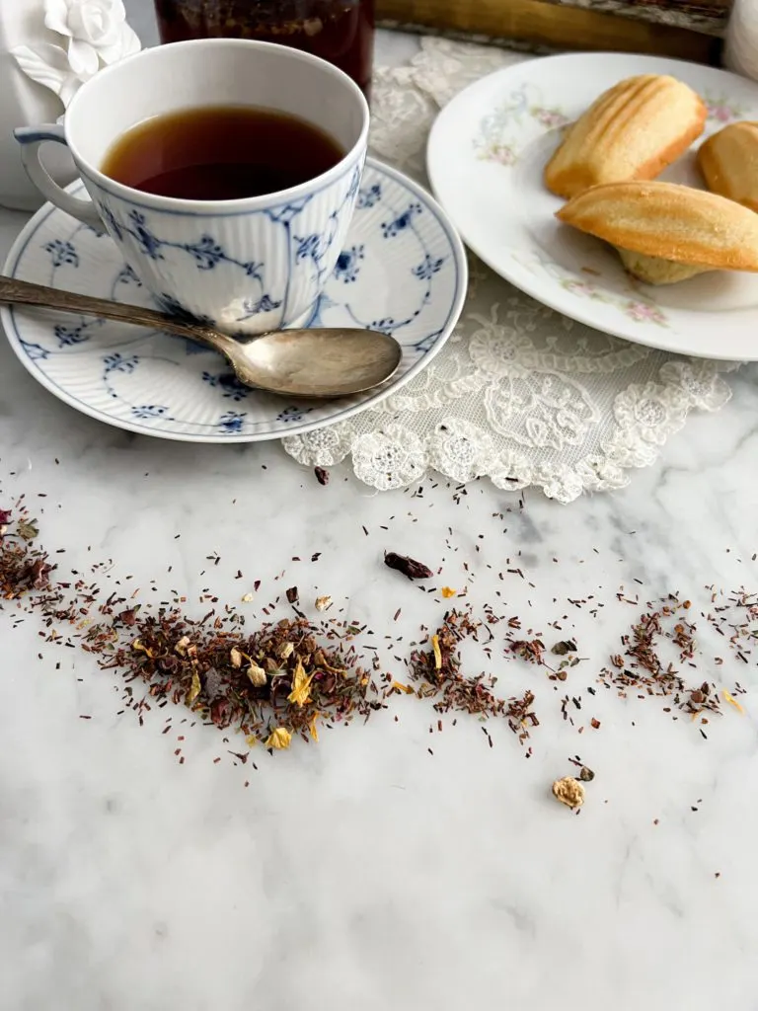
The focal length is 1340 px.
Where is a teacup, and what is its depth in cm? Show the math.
Location: (215, 229)
Edges: (82, 90), (334, 263)
Size in pixels = √((334 - 82)² + (263 - 90)²) = 306 px
Physical size ≈ 8.4 cm
Distance = focal length · physical size / size in pixels = 1340 · 8.4 / 306 = 36.8 cm
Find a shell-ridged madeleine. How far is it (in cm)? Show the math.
Location: (628, 134)
Edges: (545, 183), (697, 94)
Size in pixels = √((697 - 545)² + (183 - 94)²) = 176 px
Physical size ≈ 5.9 cm
Distance = focal length · physical size / size in pixels = 1340 · 5.9 / 176 = 44.9 cm
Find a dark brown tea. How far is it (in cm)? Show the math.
Location: (220, 154)
Edges: (103, 162), (343, 152)
Size in pixels = √((343 - 103)² + (162 - 152)²) = 240 px
Physical size ≈ 6.9 cm
Distance = focal length · physical size / size in pixels = 1340 · 6.9 / 240 = 38.5 cm
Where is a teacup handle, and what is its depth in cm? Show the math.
Location: (44, 178)
Edges: (24, 126), (98, 230)
Size in pixels = √((98 - 24)² + (230 - 126)²) = 128 px
Physical size ≈ 3.6 cm
Distance = focal length · physical size / size in pixels = 1340 · 3.6 / 128 = 37.7 cm
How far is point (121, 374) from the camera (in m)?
0.374
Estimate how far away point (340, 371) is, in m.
0.370
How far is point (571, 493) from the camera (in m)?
0.375
